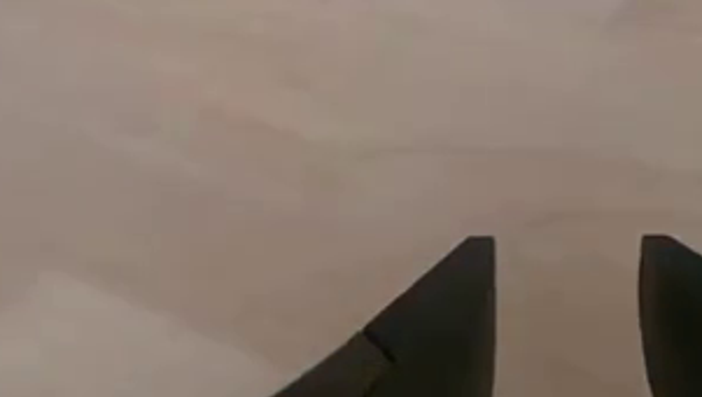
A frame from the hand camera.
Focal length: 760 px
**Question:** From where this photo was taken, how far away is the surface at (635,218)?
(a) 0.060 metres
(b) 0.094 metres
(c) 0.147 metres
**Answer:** (c) 0.147 metres

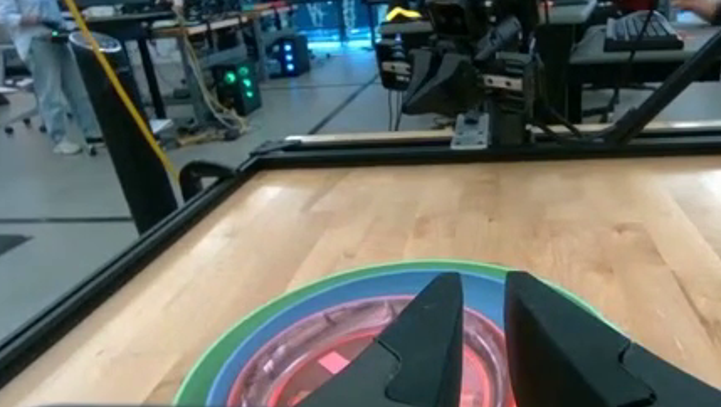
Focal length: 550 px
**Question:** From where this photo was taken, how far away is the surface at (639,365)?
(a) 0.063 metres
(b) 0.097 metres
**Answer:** (a) 0.063 metres

